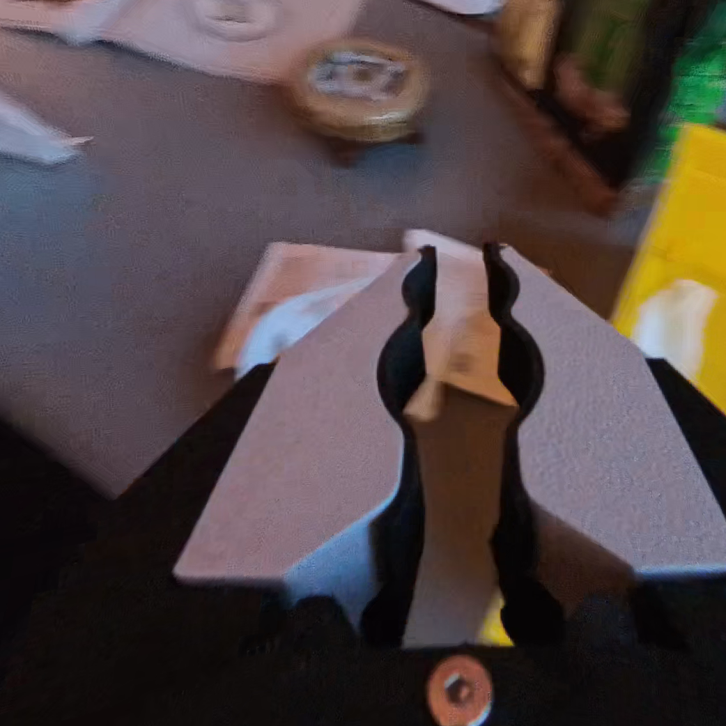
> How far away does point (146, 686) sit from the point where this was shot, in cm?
About 6.3 cm
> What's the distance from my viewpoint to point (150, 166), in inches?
About 16.8 in
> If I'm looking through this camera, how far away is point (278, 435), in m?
About 0.087 m
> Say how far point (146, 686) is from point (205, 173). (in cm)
About 40.7 cm
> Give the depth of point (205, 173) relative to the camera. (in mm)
About 422 mm
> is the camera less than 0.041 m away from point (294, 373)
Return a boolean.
False
